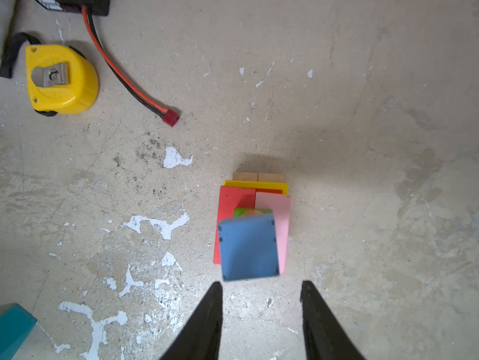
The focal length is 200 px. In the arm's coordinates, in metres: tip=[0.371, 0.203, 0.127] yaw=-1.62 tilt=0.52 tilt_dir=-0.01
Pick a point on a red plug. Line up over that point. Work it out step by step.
Red plug: pixel (170, 118)
Spot straight below the gripper: (259, 283)
Gap right in the picture: about -0.091 m
Gap up in the picture: about 0.114 m
Picture right, in the arm's axes = (cos(yaw), sin(yaw)) = (cos(-1.62), sin(-1.62)) = (-0.049, -0.999)
Picture up, in the arm's axes = (-sin(yaw), cos(yaw)) = (0.999, -0.049)
Move = gap right * picture right + gap up * picture up = -0.091 * (-0.049, -0.999) + 0.114 * (0.999, -0.049) = (0.118, 0.085) m
New position = tip + move = (0.371, 0.203) + (0.118, 0.085) = (0.489, 0.288) m
Distance to move = sqrt(0.118^2 + 0.085^2) = 0.145 m
Lined up before the move (within 0.02 m)? 0.145 >= 0.02, so no
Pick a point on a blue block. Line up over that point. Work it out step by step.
Blue block: pixel (247, 246)
Spot straight below the gripper: (259, 283)
Gap right in the picture: about -0.006 m
Gap up in the picture: about 0.018 m
Picture right, in the arm's axes = (cos(yaw), sin(yaw)) = (cos(-1.62), sin(-1.62)) = (-0.049, -0.999)
Picture up, in the arm's axes = (-sin(yaw), cos(yaw)) = (0.999, -0.049)
Move = gap right * picture right + gap up * picture up = -0.006 * (-0.049, -0.999) + 0.018 * (0.999, -0.049) = (0.018, 0.005) m
New position = tip + move = (0.371, 0.203) + (0.018, 0.005) = (0.389, 0.208) m
Distance to move = sqrt(0.018^2 + 0.005^2) = 0.019 m
Lined up before the move (within 0.02 m)? 0.019 < 0.02, so yes
